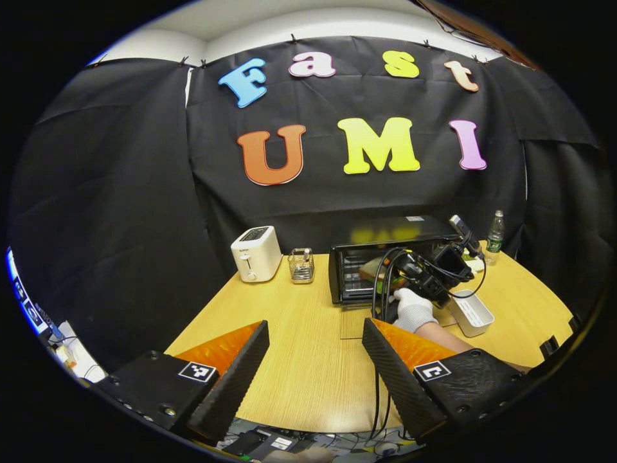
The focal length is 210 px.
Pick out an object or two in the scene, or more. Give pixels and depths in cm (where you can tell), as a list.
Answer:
- small wire rack (301,265)
- wooden table (295,347): 39.6 cm
- bottle (495,235): 49.8 cm
- white tray (470,312): 35.9 cm
- white toaster (256,253): 65.5 cm
- black electric oven (389,235): 49.1 cm

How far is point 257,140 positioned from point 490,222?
1299 millimetres

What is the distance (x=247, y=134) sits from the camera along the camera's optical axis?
0.848 metres

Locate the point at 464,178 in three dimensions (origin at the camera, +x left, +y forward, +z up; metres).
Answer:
(-0.752, 0.750, 0.298)

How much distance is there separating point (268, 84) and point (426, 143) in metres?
0.838

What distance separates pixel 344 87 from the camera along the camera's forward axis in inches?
28.90

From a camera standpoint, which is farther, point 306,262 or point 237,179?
point 237,179

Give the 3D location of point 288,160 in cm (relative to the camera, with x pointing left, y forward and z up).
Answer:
(9.3, 86.7, 36.1)

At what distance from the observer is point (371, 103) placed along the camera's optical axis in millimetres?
748

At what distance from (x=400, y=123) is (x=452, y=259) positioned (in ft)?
2.570

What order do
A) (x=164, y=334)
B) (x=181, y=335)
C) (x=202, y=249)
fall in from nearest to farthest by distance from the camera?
(x=181, y=335) < (x=164, y=334) < (x=202, y=249)

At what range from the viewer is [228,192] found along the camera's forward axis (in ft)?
3.027

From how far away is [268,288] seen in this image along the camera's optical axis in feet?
2.152

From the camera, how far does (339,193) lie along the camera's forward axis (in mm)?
874

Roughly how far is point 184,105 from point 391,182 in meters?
1.148

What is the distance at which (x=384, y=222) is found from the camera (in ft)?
2.012

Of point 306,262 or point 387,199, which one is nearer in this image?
point 306,262

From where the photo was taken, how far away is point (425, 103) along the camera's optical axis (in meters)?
0.691
